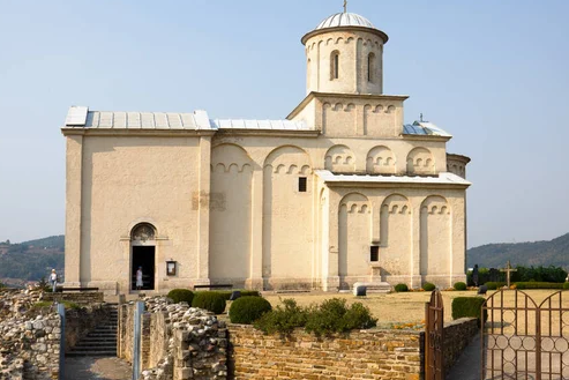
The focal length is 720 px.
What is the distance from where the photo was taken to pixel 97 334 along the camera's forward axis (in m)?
25.4

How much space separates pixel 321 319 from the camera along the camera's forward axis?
40.8 ft

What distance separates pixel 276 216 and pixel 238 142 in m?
3.83

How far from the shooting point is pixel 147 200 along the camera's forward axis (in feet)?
106

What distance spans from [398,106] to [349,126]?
105 inches

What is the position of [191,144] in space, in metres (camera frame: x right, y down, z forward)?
(-4.21, -2.03, 32.73)

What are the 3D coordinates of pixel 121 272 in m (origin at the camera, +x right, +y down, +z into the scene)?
(-7.11, 3.59, 31.75)

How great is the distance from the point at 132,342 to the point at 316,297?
842 centimetres

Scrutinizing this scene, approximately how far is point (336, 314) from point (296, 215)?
21186 mm

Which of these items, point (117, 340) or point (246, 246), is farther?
point (246, 246)

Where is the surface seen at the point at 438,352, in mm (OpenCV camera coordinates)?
(2354, 2496, 11002)

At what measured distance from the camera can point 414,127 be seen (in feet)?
119

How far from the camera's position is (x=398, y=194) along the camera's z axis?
109ft

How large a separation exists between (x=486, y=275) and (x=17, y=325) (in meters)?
25.6

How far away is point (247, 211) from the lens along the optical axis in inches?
1306

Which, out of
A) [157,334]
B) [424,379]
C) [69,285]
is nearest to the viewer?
[424,379]

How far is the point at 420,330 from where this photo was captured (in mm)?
11680

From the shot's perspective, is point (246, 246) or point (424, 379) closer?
point (424, 379)

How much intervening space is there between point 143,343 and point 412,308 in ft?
24.5

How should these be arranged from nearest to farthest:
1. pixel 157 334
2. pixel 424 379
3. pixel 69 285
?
pixel 424 379 → pixel 157 334 → pixel 69 285

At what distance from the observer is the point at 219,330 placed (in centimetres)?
1392

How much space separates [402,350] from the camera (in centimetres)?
1150
